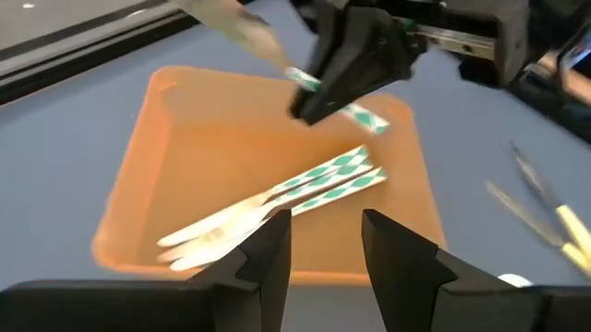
**Question:** The checkered-handled utensil seen at 367,119 is how far from the camera?
**Answer:** 8.2 in.

**Question:** Aligning with the checkered-handled utensil seen at 367,119. Lateral correction? Vertical correction?
**Answer:** 1.5 in to the right, 0.7 in up.

